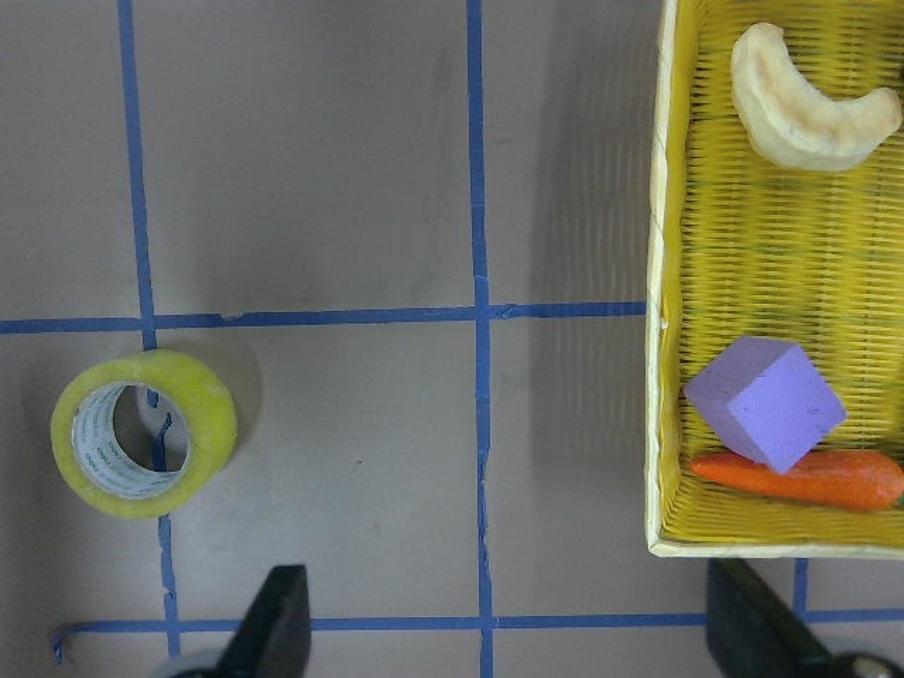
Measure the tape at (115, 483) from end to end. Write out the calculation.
Real size ≈ 10.9 cm
Endpoints: (123, 357), (166, 512)
Size in pixels = √((166 − 123)² + (512 − 357)²) = 161 px
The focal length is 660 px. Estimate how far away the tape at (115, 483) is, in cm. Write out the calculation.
Depth = focal length × real size / size in pixels = 660 × 10.9 / 161 = 44.7 cm
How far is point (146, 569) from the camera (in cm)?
50.6
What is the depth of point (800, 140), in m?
0.403
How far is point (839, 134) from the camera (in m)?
0.409
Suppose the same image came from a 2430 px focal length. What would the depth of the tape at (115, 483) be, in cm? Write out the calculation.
Depth = focal length × real size / size in pixels = 2430 × 10.9 / 161 = 164.5 cm
